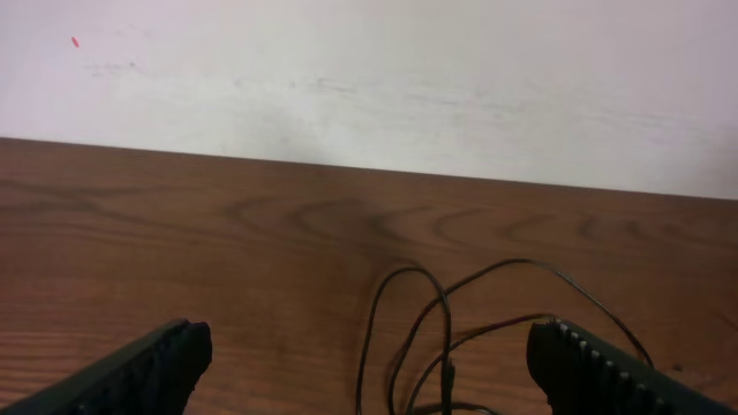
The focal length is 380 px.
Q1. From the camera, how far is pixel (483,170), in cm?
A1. 60.7 centimeters, roughly.

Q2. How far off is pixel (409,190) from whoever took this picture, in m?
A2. Roughly 0.584 meters from the viewpoint.

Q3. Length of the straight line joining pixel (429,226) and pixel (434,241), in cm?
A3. Straight line: 2.6 centimeters.

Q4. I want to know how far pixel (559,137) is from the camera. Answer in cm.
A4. The camera is 55.6 centimeters from pixel (559,137).

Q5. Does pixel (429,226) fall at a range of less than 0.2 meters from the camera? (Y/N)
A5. N

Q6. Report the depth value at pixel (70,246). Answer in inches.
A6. 17.8 inches or so.

